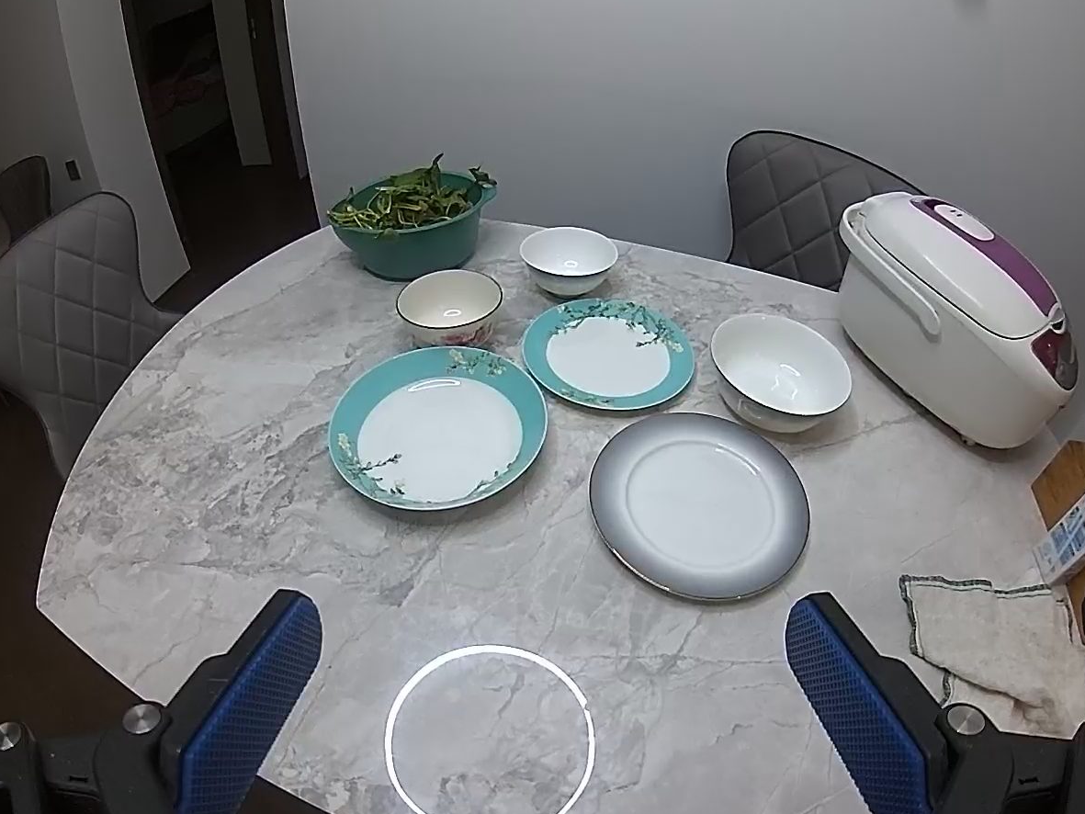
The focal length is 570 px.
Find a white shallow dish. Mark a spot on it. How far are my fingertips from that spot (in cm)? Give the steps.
Where the fingertips would meet: at (550, 588), depth ≈ 13.1 cm
White shallow dish: at (699, 504), depth ≈ 54.6 cm
Forward = object depth - fingertip depth = 54.6 - 13.1 = 41.5 cm
Right of the fingertips ≈ 14.7 cm
Down from the fingertips ≈ 2.9 cm
Total distance = √(forward² + right² + down²) = √(41.5² + 14.7² + 2.9²) = 44.1 cm
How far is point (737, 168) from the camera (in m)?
1.053
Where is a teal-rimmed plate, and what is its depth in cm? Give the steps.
Pixel: (434, 430)
Opposite edges: (328, 428), (546, 428)
Span in pixels = 546 - 328 = 218 px
Real span ≈ 22.8 cm
Distance from the camera = focal length · real span / span in pixels = 570 · 22.8 / 218 = 59.6 cm
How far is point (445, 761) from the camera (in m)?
0.383
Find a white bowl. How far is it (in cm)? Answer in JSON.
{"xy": [781, 376], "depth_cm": 66.7}
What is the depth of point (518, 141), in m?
1.191
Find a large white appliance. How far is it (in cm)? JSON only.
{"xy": [944, 305], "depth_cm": 52.0}
